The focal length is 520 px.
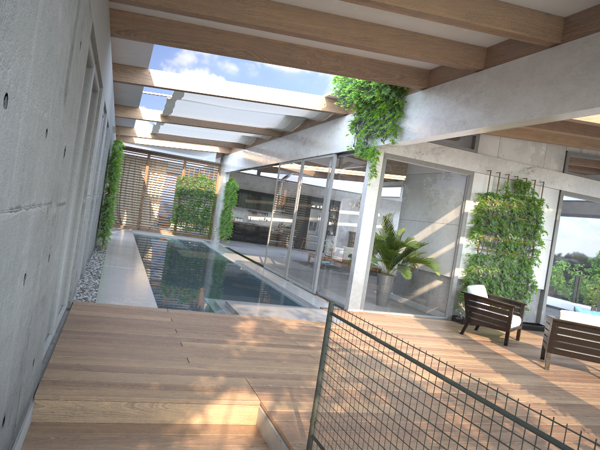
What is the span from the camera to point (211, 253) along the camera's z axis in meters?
15.8

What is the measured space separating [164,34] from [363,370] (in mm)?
4334

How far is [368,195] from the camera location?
8476 mm

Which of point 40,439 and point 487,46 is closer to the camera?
point 40,439

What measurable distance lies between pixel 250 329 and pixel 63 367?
8.16ft

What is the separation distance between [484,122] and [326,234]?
183 inches

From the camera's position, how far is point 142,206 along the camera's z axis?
20.3 meters

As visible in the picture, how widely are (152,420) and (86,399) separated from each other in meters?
0.46

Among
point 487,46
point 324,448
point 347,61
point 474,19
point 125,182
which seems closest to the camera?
point 324,448

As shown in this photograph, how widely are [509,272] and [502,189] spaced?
1496 millimetres

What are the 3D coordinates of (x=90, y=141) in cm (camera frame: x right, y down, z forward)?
(-229, -91, 569)

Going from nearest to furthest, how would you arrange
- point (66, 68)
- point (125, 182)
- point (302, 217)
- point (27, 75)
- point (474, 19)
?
point (27, 75)
point (66, 68)
point (474, 19)
point (302, 217)
point (125, 182)

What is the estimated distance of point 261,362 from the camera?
15.7ft

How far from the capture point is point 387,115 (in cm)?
765

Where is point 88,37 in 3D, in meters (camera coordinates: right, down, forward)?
(-1.39, -1.23, 3.41)

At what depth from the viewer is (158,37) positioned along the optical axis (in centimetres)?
599

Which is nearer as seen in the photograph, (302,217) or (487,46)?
(487,46)

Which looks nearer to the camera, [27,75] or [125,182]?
[27,75]

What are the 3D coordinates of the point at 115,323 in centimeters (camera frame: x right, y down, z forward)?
(-191, 102, 537)

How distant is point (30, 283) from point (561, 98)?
469cm

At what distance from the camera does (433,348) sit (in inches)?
259

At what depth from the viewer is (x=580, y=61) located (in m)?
4.74

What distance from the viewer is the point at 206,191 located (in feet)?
68.6
